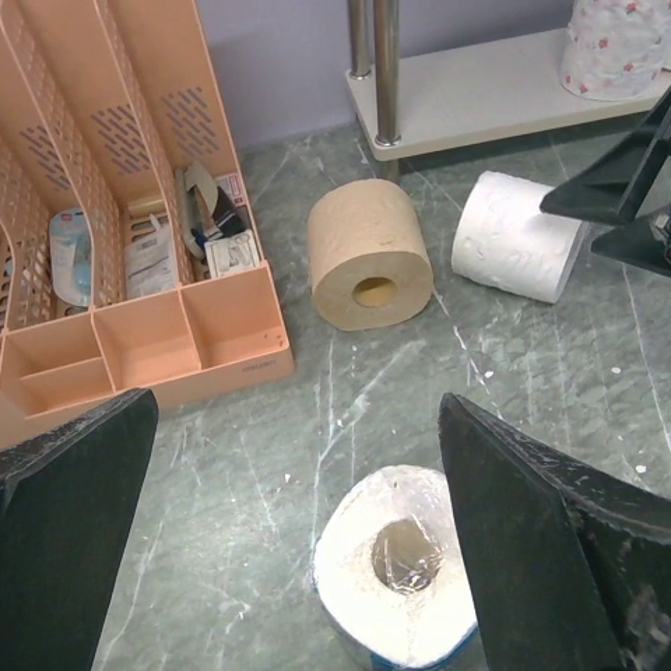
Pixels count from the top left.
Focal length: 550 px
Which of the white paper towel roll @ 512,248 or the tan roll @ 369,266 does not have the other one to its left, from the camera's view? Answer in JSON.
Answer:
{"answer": "the tan roll"}
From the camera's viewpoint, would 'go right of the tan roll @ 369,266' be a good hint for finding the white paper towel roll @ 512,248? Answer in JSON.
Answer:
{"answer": "yes"}
